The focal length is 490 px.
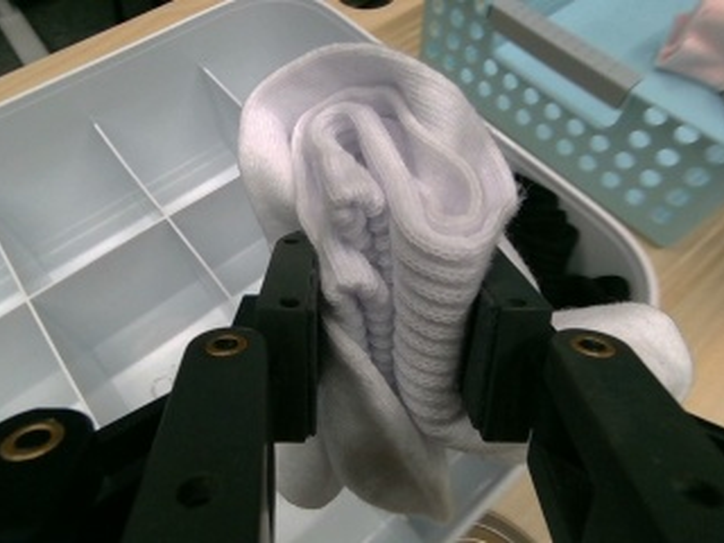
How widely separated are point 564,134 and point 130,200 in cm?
24.2

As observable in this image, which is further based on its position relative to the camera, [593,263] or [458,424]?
[593,263]

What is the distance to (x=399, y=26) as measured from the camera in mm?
360

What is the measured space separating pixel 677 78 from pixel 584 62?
0.168 meters

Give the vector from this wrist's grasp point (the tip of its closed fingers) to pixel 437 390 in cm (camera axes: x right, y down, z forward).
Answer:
(0.8, 2.0, -1.9)

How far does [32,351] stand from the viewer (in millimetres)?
205

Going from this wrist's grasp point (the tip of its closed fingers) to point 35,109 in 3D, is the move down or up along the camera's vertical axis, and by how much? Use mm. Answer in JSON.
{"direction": "up", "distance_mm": 74}

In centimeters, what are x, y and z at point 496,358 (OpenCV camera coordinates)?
(2.1, 1.4, 7.9)

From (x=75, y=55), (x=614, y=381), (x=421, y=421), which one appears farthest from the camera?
(x=75, y=55)

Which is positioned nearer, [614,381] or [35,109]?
[614,381]

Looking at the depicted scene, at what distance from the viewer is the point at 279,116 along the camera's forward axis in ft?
0.324

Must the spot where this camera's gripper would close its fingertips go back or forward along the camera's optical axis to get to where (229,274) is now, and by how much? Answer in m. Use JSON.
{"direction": "forward", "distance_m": 0.140}

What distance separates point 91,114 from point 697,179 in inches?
11.24

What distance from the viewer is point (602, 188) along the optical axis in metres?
0.272

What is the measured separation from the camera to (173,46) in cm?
23.9

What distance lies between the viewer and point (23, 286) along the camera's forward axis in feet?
0.627

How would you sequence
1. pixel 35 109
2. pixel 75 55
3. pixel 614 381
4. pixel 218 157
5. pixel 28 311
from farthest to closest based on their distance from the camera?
pixel 75 55 → pixel 218 157 → pixel 35 109 → pixel 28 311 → pixel 614 381

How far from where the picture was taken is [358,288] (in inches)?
3.50

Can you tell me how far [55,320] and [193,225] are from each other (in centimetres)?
6.8

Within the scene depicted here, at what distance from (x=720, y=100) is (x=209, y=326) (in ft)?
1.153

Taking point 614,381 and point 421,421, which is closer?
point 614,381

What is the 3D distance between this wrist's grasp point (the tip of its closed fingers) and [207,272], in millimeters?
118

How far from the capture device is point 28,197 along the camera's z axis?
0.235 m

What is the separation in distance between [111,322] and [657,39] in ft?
1.315

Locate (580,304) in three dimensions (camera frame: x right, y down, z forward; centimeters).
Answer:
(8.1, 1.2, 18.3)

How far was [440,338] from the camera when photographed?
0.290 feet

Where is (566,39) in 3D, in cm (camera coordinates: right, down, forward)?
(9.3, -10.6, 22.5)
